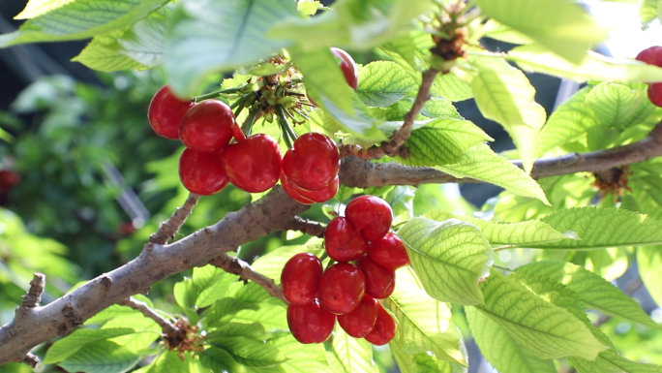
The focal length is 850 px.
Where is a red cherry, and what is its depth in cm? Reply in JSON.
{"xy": [253, 163], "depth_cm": 31.1}
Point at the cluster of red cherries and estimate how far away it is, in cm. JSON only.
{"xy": [244, 153], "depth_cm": 31.3}
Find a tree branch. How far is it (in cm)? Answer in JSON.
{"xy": [248, 274], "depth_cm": 39.3}
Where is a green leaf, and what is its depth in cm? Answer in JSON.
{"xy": [504, 229], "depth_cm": 32.3}
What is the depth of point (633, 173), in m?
0.473
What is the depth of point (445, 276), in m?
0.300
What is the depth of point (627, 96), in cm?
42.4
